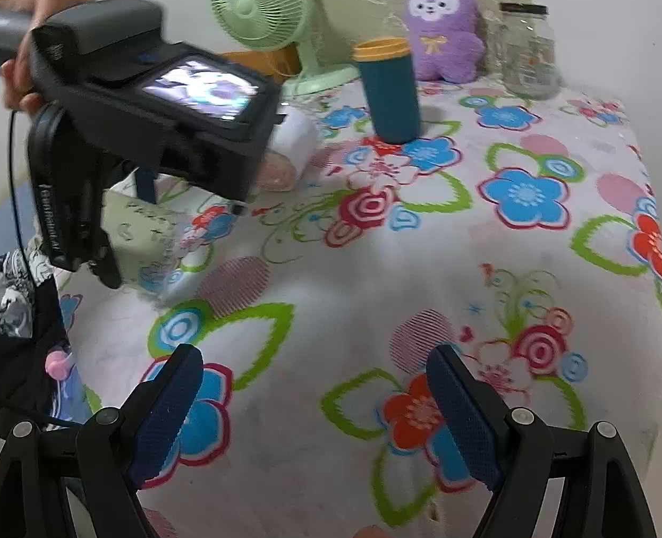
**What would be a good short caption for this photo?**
Handheld grippers over a floral-covered table

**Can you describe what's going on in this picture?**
A hand holds a dark gripper device with a lit screen over a surface covered in a bright floral cloth. Toward the back are a pale green fan, a tumbler, a purple plush toy and a clear jar with a dark lid. Two more black gripper fingers reach in from the bottom of the view.

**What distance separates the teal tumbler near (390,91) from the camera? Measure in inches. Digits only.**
11.1

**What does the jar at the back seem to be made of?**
It looks like clear glass, with a dark lid on top.

